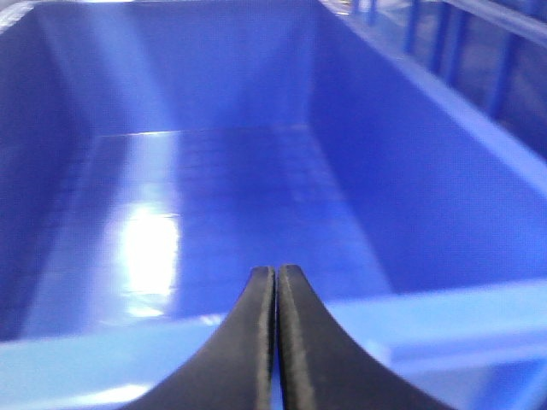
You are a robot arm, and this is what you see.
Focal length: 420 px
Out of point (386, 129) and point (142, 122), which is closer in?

point (386, 129)

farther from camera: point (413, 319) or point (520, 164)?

point (520, 164)

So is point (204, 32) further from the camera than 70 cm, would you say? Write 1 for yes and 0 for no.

0

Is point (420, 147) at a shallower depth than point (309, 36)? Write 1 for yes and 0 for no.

1

